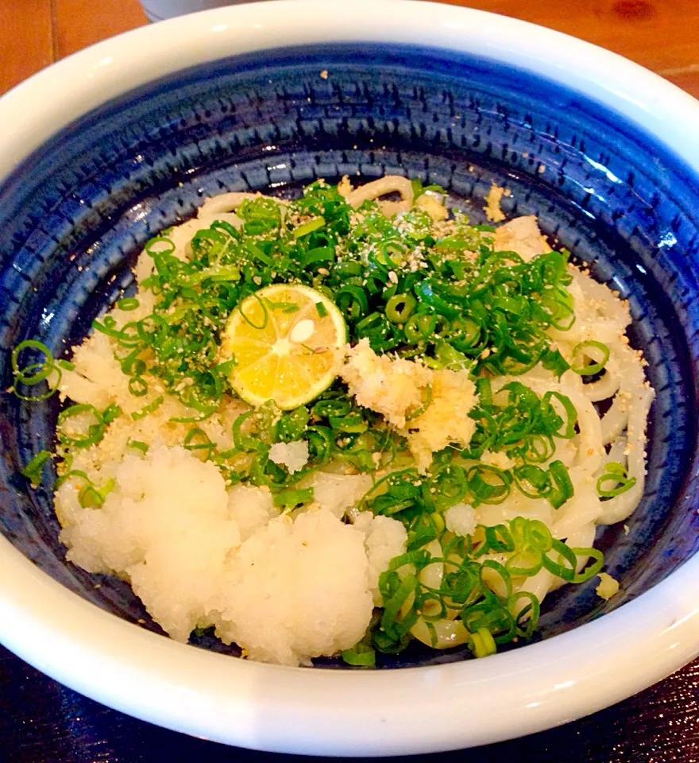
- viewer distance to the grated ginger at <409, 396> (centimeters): 25.9
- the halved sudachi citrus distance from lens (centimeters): 27.4
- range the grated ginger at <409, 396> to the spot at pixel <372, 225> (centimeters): 5.9
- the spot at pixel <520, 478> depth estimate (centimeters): 26.7
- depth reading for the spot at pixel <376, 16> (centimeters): 29.8
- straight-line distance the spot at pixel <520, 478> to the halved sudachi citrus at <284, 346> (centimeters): 7.1
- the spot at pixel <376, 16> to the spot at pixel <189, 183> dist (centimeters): 7.6
